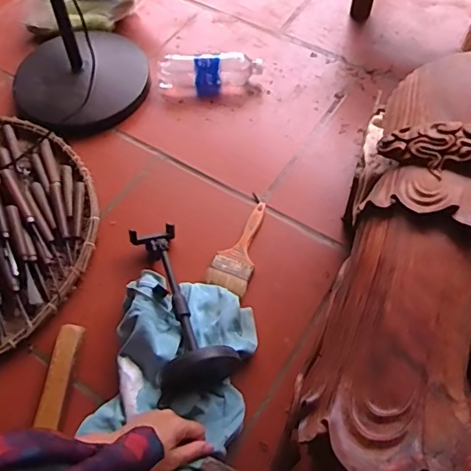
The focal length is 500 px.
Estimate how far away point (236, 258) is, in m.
0.823
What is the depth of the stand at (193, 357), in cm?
73.5
